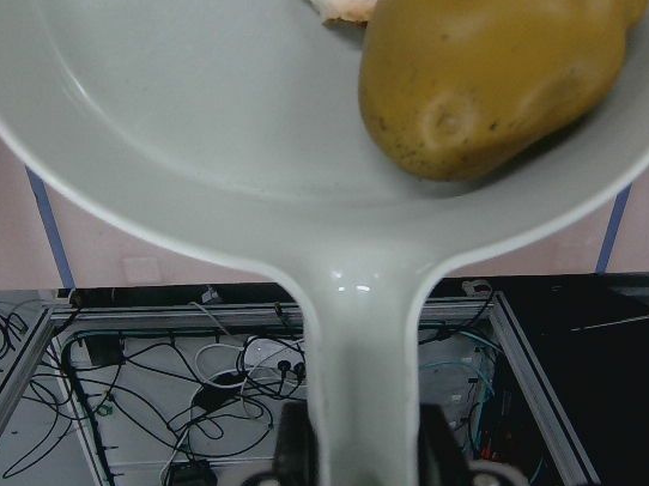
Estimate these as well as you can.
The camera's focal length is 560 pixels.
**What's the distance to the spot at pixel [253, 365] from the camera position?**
approx. 143.8 cm

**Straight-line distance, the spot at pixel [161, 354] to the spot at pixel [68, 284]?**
approx. 101.0 cm

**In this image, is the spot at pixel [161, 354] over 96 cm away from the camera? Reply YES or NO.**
YES

